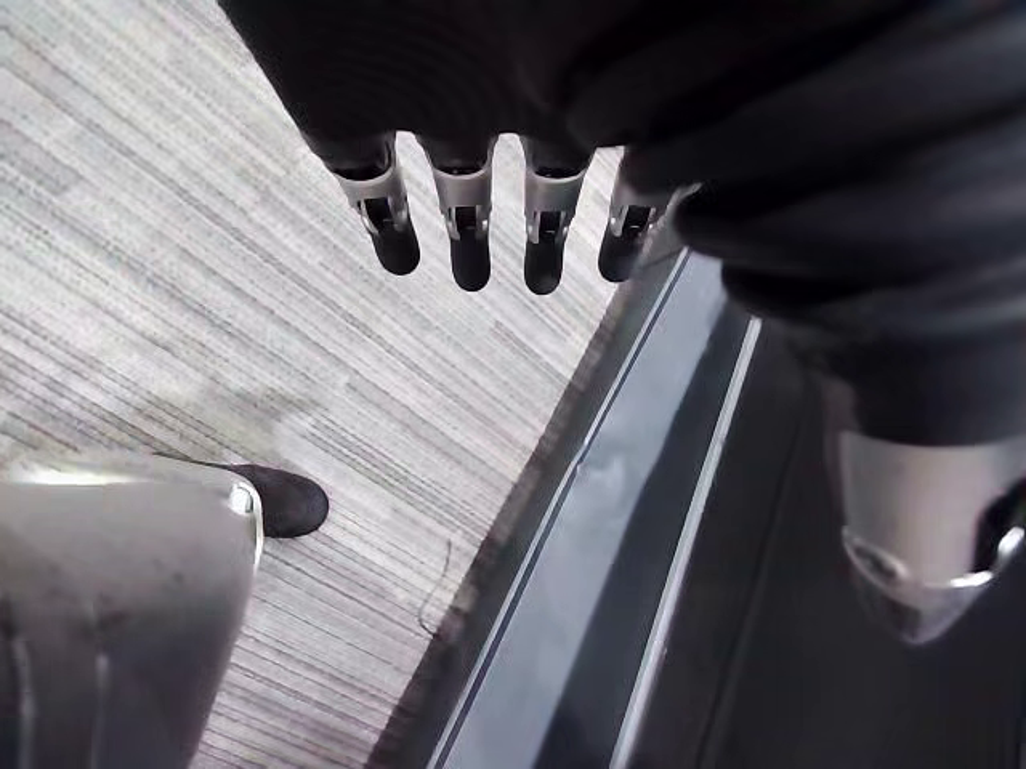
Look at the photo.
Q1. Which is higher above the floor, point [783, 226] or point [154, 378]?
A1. point [783, 226]

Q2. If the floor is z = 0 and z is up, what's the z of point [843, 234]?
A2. 56.5 cm

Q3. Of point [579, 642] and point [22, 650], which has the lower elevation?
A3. point [579, 642]

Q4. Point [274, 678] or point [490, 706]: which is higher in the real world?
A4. point [490, 706]

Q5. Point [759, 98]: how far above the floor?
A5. 56.6 cm

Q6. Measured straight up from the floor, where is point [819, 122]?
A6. 56.9 cm

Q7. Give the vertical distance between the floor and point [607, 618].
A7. 13.8 cm

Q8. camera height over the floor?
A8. 59.5 cm

